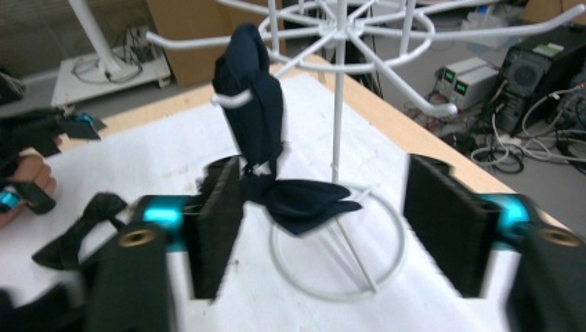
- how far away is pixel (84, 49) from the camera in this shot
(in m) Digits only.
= 2.180
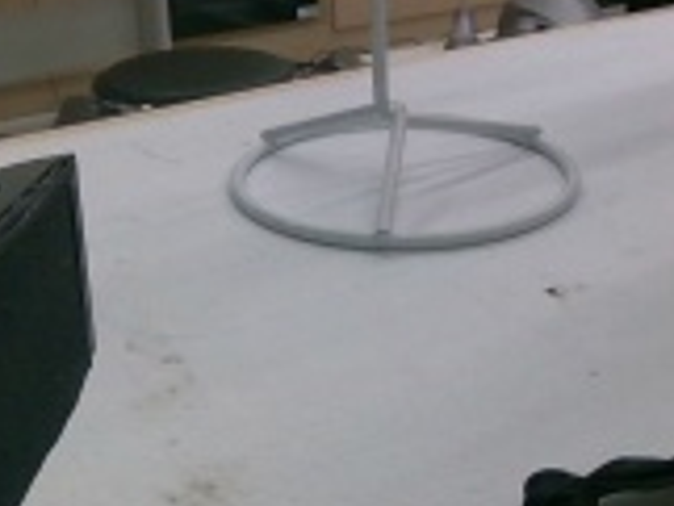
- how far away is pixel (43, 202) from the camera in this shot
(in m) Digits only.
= 0.083
